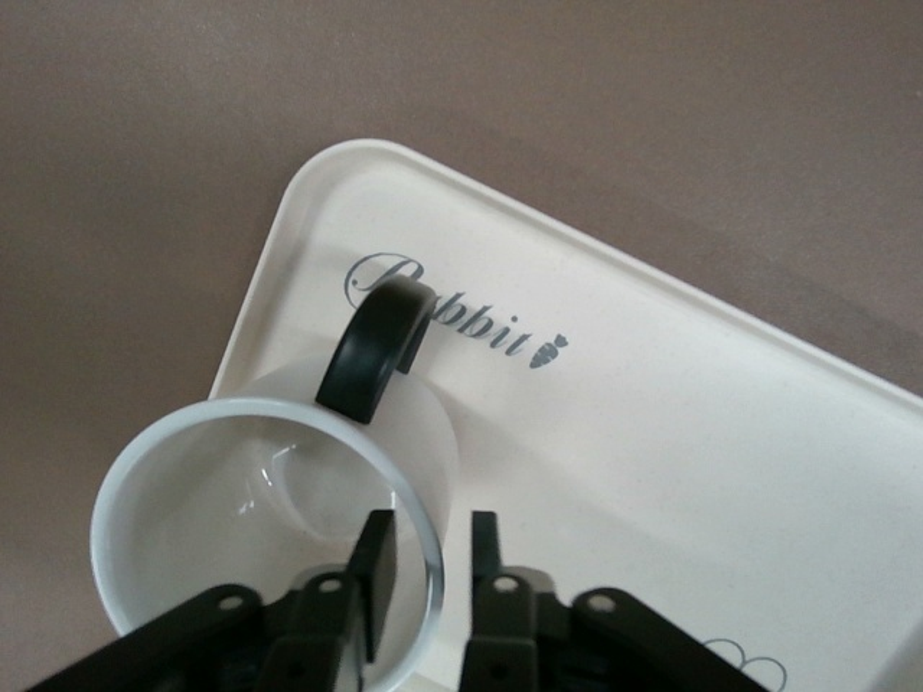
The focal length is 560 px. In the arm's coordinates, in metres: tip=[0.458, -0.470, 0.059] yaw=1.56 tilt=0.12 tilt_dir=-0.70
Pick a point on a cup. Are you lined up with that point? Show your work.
Cup: at (260, 519)
Going straight down, the gripper lands at: (431, 563)
Offset right in the image ≈ -0.073 m
Offset up in the image ≈ -0.011 m (measured parallel to the ground, though from here the point appears above the landing spot)
Image right, in the arm's axes = (cos(yaw), sin(yaw)) = (cos(1.56), sin(1.56)) = (0.011, 1.000)
Image up, in the arm's axes = (-sin(yaw), cos(yaw)) = (-1.000, 0.011)
Move = offset right × image right + offset up × image up = -0.073 × (0.011, 1.000) + (-0.011) × (-1.000, 0.011) = (0.010, -0.073) m
New position = tip + move = (0.458, -0.470) + (0.010, -0.073) = (0.468, -0.543) m
Distance to move = √(0.010² + (-0.073)²) = 0.074 m
Lined up (within 0.02 m)? 0.074 ≥ 0.02, so no
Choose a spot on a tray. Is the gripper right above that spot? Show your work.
Tray: at (692, 431)
Going straight down, the gripper lands at: (431, 563)
Offset right in the image ≈ 0.092 m
Offset up in the image ≈ 0.022 m
Image right, in the arm's axes = (cos(yaw), sin(yaw)) = (cos(1.56), sin(1.56)) = (0.011, 1.000)
Image up, in the arm's axes = (-sin(yaw), cos(yaw)) = (-1.000, 0.011)
Move = offset right × image right + offset up × image up = 0.092 × (0.011, 1.000) + 0.022 × (-1.000, 0.011) = (-0.021, 0.092) m
New position = tip + move = (0.458, -0.470) + (-0.021, 0.092) = (0.437, -0.378) m
Distance to move = √((-0.021)² + 0.092²) = 0.094 m
Lined up (within 0.02 m)? 0.094 ≥ 0.02, so no
